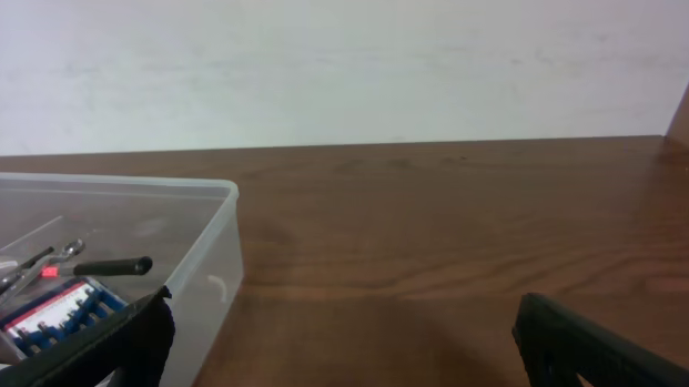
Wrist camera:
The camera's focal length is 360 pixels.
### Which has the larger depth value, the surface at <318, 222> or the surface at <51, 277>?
the surface at <318, 222>

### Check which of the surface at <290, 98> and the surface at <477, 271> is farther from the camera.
the surface at <290, 98>

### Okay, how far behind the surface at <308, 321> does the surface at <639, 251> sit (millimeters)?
about 64 millimeters

